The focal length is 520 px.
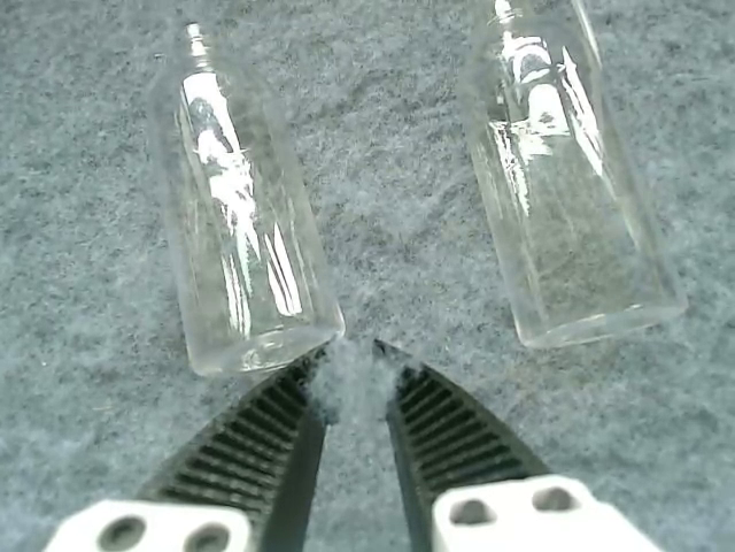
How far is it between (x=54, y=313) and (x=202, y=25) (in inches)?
4.82

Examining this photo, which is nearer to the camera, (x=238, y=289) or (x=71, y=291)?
(x=238, y=289)

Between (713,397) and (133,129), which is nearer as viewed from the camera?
(713,397)

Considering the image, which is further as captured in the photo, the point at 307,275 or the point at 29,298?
the point at 29,298

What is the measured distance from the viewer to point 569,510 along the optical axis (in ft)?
0.255

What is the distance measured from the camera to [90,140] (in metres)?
0.194

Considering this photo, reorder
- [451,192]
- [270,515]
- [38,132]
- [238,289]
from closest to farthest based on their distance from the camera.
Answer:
1. [270,515]
2. [238,289]
3. [451,192]
4. [38,132]

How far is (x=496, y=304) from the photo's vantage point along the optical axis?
16.1 cm

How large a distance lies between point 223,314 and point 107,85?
4.86 inches

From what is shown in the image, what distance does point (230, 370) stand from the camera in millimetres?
161

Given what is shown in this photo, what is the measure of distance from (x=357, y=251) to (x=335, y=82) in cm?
6.8

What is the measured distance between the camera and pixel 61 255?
0.180m

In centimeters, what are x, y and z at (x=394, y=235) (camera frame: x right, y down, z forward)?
(0.9, -1.3, 17.1)

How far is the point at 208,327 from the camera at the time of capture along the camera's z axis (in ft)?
0.445

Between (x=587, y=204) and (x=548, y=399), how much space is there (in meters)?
0.065

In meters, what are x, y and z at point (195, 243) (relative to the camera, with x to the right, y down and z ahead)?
(-0.046, -0.009, 0.141)

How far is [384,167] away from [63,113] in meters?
0.126

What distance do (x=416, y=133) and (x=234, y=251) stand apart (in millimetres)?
81

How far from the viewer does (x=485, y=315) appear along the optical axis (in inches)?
6.31

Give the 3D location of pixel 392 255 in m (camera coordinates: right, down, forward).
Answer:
(0.008, -0.007, 0.169)

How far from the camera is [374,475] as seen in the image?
14.9 centimetres

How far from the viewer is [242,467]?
0.093 m

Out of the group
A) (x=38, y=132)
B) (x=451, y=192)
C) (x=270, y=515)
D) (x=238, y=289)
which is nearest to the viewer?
(x=270, y=515)
